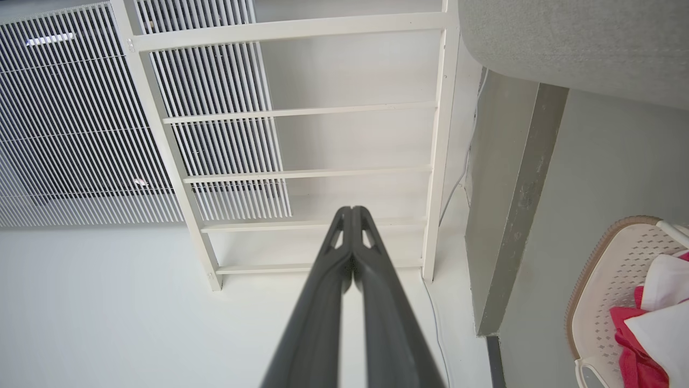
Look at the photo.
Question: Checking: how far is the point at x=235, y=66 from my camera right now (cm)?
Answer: About 75.1 centimetres.

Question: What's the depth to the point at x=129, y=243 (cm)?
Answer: About 115.6 centimetres.

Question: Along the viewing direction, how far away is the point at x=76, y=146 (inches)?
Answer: About 38.6 inches.

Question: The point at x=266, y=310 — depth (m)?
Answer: About 1.026 metres.

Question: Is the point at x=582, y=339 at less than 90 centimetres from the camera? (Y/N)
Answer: Y.

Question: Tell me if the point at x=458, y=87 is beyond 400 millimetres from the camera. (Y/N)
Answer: Y.

